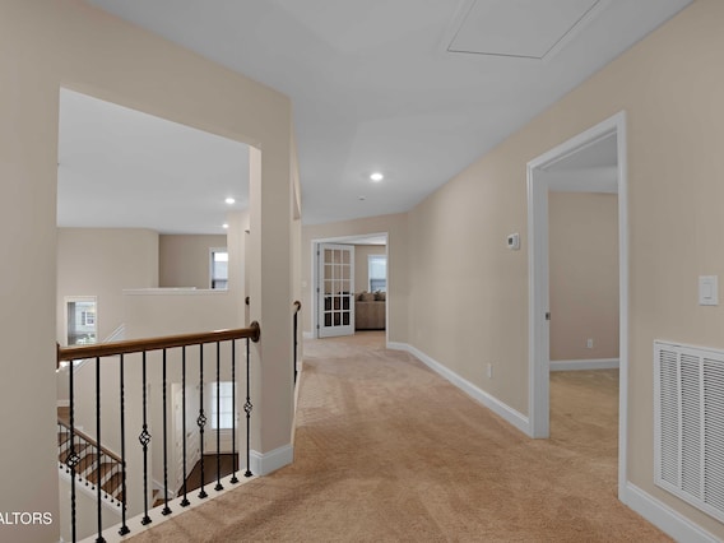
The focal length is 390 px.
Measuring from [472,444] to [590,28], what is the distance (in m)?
2.62

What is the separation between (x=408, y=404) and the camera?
3843 mm

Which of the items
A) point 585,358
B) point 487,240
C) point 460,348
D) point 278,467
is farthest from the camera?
point 585,358

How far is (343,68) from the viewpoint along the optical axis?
222 centimetres

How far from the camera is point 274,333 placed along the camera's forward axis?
8.21 feet

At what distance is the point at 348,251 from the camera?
9.09m

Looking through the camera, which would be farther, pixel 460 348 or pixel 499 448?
pixel 460 348

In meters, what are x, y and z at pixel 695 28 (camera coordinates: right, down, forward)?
(1.44, -1.05, 1.77)

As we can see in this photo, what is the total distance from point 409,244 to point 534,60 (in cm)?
465

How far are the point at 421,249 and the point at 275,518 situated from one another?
15.3 feet

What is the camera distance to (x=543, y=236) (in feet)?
9.88

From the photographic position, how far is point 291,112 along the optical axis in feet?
8.71

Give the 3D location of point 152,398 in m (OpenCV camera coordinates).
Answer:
(-3.48, 2.10, 6.39)

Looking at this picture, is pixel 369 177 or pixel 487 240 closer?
pixel 487 240

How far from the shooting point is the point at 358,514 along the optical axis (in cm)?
200

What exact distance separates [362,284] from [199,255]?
4.43m

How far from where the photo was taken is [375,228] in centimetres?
734

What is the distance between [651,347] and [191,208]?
6.27 m

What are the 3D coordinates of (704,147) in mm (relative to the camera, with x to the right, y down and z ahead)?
(1461, -532, 1747)

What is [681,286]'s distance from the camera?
1849 mm

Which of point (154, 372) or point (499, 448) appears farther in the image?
point (154, 372)

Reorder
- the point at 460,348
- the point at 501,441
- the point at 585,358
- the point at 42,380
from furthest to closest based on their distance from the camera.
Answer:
the point at 585,358 > the point at 460,348 > the point at 501,441 > the point at 42,380

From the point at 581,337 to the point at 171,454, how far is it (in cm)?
705
